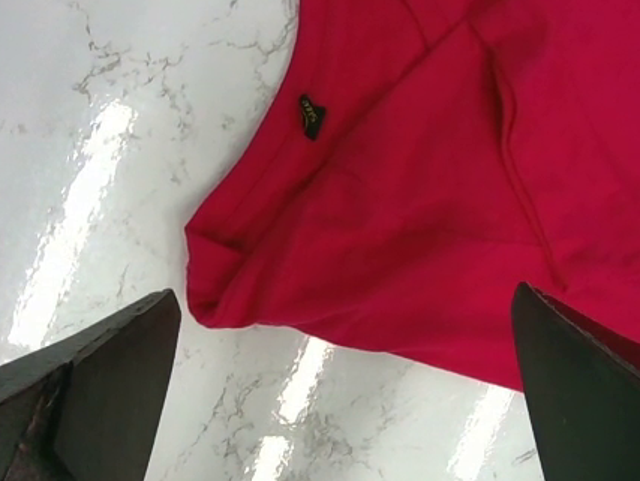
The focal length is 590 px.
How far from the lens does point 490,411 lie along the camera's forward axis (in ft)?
1.085

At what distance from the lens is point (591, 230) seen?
1.047 ft

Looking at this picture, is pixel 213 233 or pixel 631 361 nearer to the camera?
pixel 631 361

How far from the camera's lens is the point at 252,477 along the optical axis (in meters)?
0.305

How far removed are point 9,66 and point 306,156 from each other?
0.131 meters

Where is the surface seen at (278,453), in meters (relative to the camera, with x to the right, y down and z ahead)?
(-0.021, 0.110, 0.306)

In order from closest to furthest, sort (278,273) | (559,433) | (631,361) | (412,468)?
(631,361)
(559,433)
(278,273)
(412,468)

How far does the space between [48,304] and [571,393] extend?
23.3 centimetres

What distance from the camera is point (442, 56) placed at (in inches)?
11.06

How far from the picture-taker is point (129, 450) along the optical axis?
118mm

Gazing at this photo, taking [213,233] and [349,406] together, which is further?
[349,406]

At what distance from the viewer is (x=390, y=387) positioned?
1.030ft

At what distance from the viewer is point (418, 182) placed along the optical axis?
28.7cm

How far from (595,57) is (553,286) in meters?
0.126

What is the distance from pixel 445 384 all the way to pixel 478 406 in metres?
0.026

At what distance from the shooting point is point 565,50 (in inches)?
11.72

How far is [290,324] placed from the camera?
0.898 feet

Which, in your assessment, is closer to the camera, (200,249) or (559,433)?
(559,433)

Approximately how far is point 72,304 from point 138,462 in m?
0.165

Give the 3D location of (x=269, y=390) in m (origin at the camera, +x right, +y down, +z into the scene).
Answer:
(-0.025, 0.075, 0.299)

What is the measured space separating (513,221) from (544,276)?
1.53 inches

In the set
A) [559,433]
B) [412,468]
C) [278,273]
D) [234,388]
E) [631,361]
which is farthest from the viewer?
[412,468]

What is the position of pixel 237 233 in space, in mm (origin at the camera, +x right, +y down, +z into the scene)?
(-38, -4, 275)
